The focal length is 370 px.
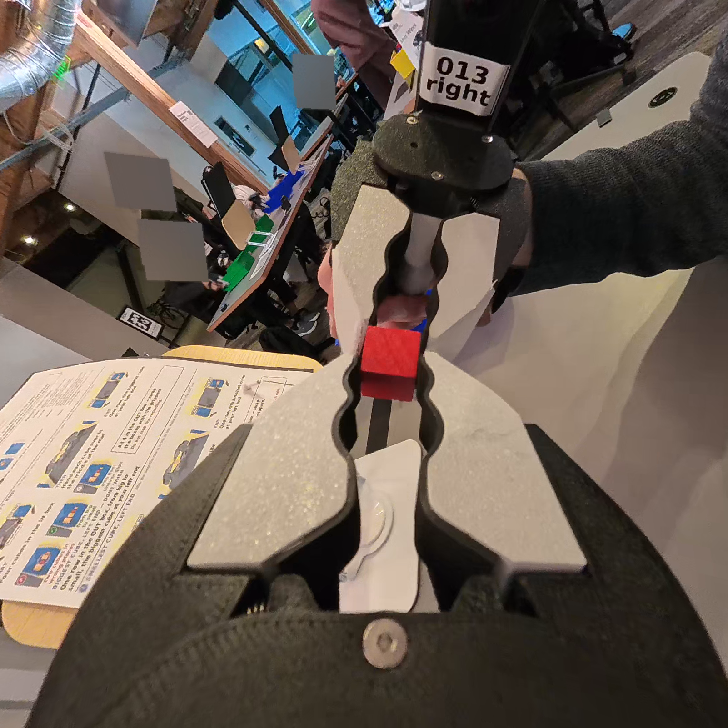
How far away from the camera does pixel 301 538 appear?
0.213 ft

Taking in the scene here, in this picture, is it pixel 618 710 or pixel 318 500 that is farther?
pixel 318 500

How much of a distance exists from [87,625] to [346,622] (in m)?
0.039

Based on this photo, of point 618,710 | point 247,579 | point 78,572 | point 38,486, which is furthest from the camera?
point 38,486

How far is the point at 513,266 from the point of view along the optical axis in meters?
0.278

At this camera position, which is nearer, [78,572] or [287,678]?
[287,678]

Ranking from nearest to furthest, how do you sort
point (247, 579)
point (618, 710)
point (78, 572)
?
point (618, 710)
point (247, 579)
point (78, 572)

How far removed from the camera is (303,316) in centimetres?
342.6

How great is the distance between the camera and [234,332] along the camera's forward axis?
3.374 m

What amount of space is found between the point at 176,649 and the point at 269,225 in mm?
3449

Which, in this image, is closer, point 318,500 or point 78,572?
point 318,500

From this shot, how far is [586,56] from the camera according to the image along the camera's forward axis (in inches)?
79.79

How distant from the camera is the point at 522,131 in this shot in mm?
2380

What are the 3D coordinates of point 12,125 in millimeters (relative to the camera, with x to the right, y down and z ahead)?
(-3686, -2486, 4312)

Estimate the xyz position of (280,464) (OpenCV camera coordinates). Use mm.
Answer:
(-18, 22, 81)

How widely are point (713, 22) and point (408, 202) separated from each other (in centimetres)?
256.0

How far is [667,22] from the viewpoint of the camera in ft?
6.240

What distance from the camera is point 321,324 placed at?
10.518 ft

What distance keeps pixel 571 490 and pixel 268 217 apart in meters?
3.467

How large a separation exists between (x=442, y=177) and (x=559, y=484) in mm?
158

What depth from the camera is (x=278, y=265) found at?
260.4 centimetres

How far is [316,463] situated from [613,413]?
14.54 inches

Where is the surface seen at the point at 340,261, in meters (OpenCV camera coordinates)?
(-0.009, -0.043, 0.160)
